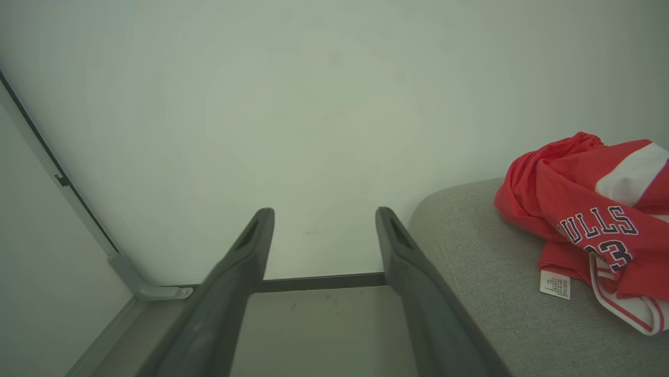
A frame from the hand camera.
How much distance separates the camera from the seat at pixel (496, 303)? 27.2 centimeters
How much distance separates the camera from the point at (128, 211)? 73.4 centimeters
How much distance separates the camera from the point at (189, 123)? 57.4 centimeters
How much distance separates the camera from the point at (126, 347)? 75.5 centimeters
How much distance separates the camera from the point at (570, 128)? 47.8 centimeters
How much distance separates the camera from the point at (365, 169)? 57.9 centimeters
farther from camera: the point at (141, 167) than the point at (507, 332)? yes
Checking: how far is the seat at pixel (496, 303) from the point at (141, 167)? 80.4 centimeters
